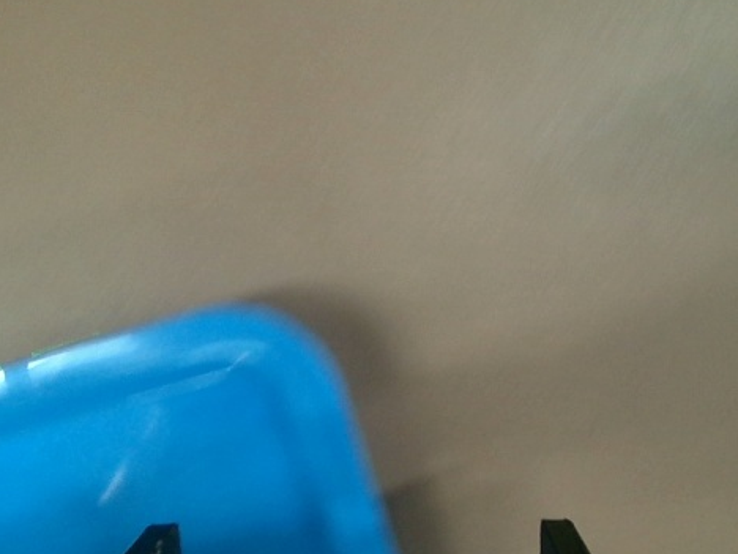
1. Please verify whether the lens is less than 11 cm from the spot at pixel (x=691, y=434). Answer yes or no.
No
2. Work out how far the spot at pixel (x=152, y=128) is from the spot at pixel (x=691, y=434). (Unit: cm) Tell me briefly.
Around 22 cm.
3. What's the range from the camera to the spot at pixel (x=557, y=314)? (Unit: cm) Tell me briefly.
Depth: 21 cm.
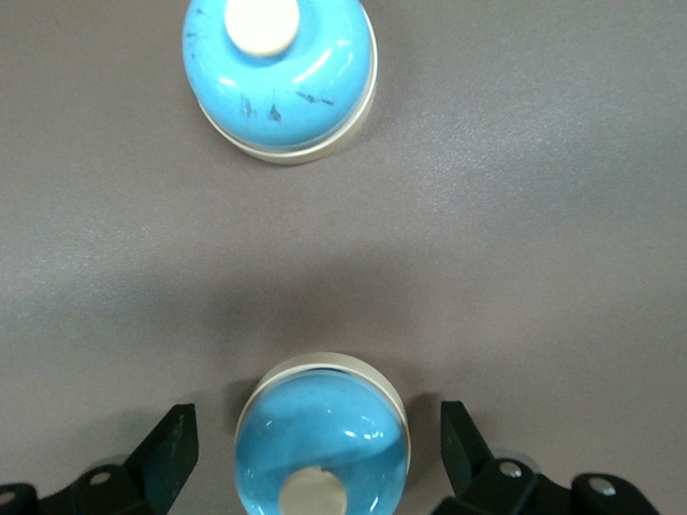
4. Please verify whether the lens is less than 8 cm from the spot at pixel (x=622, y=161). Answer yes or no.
No
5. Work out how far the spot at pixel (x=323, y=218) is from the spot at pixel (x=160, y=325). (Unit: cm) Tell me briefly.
Around 8 cm.
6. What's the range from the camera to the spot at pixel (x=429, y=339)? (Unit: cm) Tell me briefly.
Depth: 16 cm.
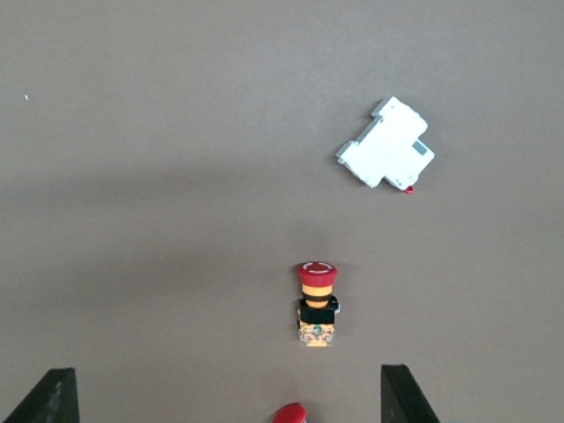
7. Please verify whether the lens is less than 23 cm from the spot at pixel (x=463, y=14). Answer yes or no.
No
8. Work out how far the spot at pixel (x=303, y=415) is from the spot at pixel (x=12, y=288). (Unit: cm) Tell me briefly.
Around 32 cm.
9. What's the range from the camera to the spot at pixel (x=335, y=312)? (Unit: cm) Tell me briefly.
Depth: 51 cm.
